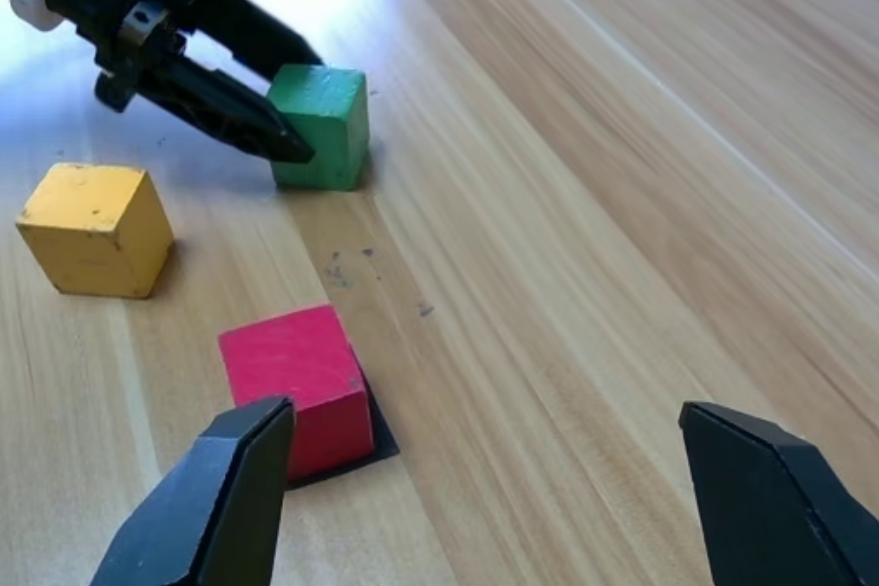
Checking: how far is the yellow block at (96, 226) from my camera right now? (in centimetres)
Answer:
25.7
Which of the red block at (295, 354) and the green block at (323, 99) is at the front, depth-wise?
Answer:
red block
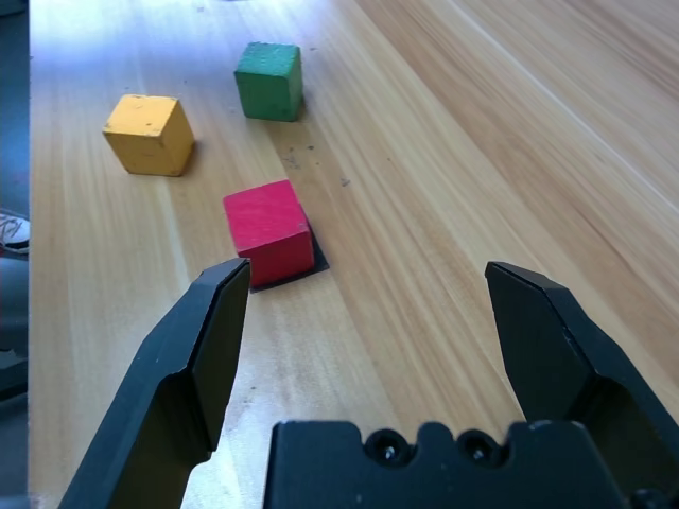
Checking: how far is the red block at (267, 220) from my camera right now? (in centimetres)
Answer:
22.6
